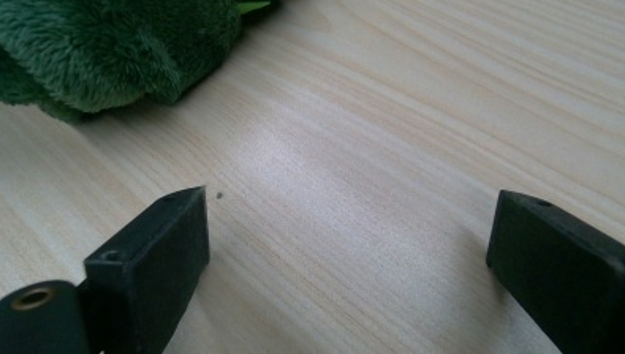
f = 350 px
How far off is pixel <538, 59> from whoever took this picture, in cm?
Pixel <538, 59> sits 14.2 cm from the camera.

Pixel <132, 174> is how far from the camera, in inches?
Pixel <132, 174> sits 4.6 in from the camera.

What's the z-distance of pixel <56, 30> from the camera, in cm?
The depth of pixel <56, 30> is 9.4 cm.

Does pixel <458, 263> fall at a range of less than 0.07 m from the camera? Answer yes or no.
no

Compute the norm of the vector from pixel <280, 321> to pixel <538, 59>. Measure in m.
Pixel <538, 59> lies at a distance from pixel <280, 321> of about 0.144 m.

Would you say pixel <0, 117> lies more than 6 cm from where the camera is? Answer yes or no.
yes

